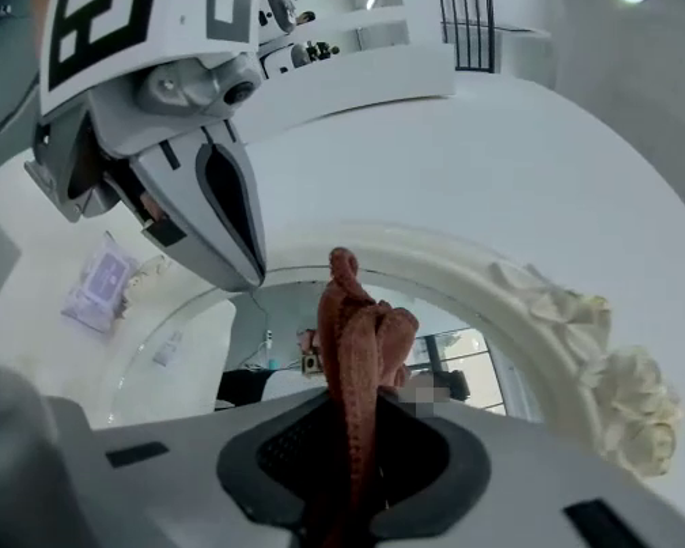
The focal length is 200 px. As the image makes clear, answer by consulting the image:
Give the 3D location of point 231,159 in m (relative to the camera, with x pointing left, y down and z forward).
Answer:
(0.071, -0.072, 0.113)

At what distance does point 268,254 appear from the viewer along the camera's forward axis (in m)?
0.240

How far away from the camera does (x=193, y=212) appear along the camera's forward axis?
84 mm

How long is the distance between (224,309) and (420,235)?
0.786 metres

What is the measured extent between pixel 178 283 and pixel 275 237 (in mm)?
174

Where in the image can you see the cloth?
[355, 351]

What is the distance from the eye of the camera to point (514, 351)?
125mm

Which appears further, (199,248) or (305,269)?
(305,269)

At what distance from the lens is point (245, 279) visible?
0.119 metres

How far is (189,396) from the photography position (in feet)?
1.480

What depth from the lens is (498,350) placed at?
143 millimetres

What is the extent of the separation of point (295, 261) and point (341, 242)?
0.067m

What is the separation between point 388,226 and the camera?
20.1cm

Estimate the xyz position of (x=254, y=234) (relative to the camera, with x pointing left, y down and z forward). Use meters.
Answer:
(0.060, -0.027, 0.134)

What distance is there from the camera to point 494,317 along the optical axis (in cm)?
13.4

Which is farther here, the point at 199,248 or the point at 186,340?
the point at 186,340

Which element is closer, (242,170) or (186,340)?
(242,170)

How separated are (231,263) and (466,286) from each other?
0.544ft
